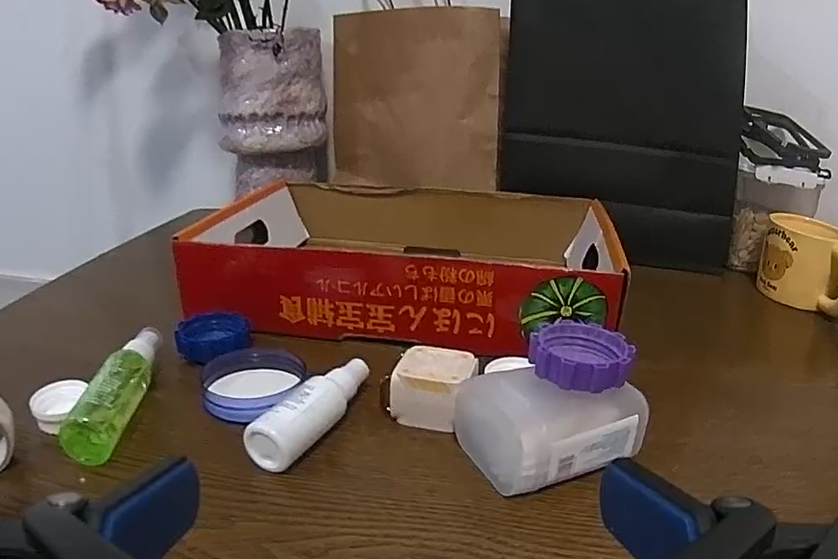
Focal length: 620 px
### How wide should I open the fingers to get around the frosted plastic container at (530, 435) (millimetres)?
~58 mm

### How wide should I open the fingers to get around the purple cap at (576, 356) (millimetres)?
~51 mm

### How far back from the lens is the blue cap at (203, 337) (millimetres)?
~421 mm

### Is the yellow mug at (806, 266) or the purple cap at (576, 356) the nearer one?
the purple cap

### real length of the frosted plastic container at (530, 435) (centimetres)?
~9.6 cm

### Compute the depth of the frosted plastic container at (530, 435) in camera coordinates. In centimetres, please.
~27.6 cm

